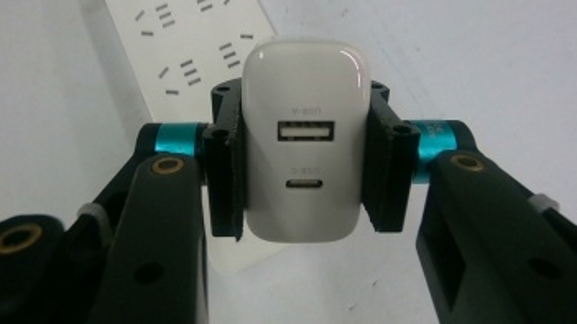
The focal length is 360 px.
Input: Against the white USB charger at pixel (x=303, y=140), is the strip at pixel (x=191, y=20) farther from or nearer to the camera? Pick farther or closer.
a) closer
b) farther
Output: b
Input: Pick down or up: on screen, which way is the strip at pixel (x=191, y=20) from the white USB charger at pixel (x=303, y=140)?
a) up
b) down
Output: a
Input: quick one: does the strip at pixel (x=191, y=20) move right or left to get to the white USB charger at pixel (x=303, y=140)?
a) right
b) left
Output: a
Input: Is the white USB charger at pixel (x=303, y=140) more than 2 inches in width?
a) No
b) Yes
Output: a
